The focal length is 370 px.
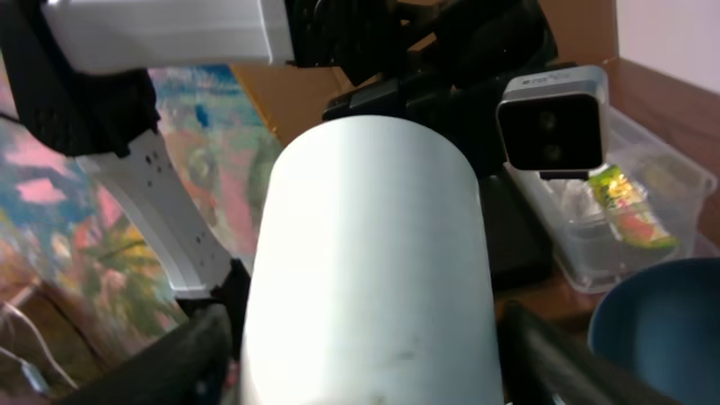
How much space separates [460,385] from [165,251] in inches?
15.83

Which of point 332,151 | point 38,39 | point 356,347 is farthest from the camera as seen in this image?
point 38,39

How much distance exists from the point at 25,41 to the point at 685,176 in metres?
0.58

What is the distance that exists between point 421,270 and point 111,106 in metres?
0.34

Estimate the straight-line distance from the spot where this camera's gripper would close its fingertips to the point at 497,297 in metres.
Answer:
0.40

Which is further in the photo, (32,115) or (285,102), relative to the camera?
(285,102)

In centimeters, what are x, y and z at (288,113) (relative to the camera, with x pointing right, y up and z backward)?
(-17.8, 23.0, -95.5)

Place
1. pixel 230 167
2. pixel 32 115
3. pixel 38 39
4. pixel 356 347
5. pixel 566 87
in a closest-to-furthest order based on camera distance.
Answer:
1. pixel 356 347
2. pixel 566 87
3. pixel 38 39
4. pixel 32 115
5. pixel 230 167

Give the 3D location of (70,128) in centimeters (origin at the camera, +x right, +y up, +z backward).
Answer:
(-23.1, 5.8, -29.2)

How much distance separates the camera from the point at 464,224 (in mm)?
96

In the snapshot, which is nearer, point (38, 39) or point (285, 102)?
point (38, 39)

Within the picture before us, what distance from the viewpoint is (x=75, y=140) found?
0.970ft

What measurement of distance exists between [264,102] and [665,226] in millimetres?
847

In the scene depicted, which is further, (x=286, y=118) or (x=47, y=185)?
(x=47, y=185)

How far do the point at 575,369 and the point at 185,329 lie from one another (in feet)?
0.25

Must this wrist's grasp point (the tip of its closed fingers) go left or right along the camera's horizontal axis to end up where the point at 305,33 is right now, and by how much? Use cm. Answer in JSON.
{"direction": "left", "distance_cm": 3.1}

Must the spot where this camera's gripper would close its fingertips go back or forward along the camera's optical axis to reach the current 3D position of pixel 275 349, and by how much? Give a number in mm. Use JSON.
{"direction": "back", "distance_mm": 17}

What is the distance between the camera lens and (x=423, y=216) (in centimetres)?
8.8

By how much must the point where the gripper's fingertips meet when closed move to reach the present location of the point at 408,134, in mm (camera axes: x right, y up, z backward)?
(15, 53, -6)

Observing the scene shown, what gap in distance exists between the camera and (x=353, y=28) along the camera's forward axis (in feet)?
0.69

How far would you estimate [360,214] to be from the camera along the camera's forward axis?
8.7 centimetres

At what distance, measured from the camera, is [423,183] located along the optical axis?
0.09m

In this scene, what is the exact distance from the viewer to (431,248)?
0.276ft

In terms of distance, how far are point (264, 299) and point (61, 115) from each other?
29.9 centimetres

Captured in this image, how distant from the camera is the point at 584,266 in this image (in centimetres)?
38.7

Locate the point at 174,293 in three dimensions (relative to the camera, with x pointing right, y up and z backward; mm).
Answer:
(-216, -110, -432)

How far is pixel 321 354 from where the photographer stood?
2.86 inches
